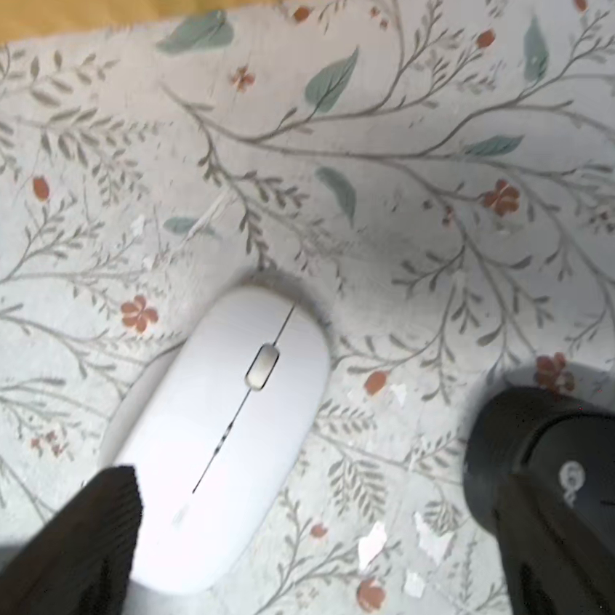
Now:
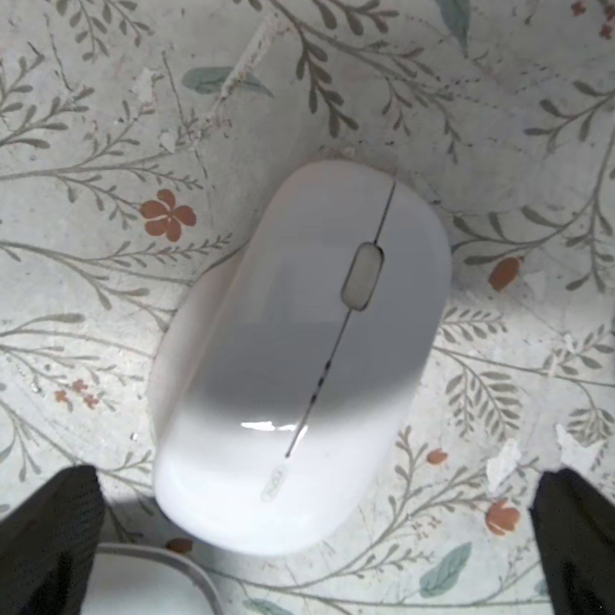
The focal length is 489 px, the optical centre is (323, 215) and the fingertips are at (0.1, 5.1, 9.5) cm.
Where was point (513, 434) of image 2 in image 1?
[380, 517]
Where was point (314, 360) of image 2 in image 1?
[220, 423]
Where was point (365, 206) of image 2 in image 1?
[271, 319]
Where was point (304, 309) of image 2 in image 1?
[218, 385]
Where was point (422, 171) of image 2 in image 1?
[320, 301]
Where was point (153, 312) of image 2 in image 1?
[116, 384]
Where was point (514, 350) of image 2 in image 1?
[382, 445]
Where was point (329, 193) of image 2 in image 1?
[248, 307]
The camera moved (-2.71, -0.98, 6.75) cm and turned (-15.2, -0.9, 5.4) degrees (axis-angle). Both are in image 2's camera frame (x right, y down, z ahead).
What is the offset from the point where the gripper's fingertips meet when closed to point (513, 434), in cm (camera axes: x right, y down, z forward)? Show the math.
Same point in image 1: (380, 517)
Lens distortion: small
Corrected for the turn = (380, 517) rotated by (15.2, 0.9, -5.4) degrees = (400, 354)
Shift in x = 400 − 513 = -113 px
Pixels from centre = 400 − 323 = 77 px
Depth = (focal length × move right − pixels from centre × move ahead) / shift = (489 × (-2.71) − 77 × 6.75) / (-113) = (-1325.19 − 519.75) / (-113) = -1844.94 / (-113) = 16.3 cm
Right of the camera ≈ 6.4 cm
Down from the camera ≈ 6.9 cm
From the fingertips = (right, down, depth) − fingertips = (6.4, 6.9, 16.3) − (0.1, 5.1, 9.5) = (6.3, 1.8, 6.8) cm
Between the fingers? no
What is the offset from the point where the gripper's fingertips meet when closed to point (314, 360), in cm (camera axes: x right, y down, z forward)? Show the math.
Same point in image 1: (220, 423)
Lens distortion: small, but non-square pixels can throw off triangulation
Depth by eye ≈ 12.3 cm
Right of the camera ≈ -0.2 cm
Down from the camera ≈ 3.4 cm
From the fingertips = (right, down, depth) − fingertips = (-0.2, 3.4, 12.3) − (0.1, 5.1, 9.5) = (-0.3, -1.7, 2.8) cm
Between the fingers? no
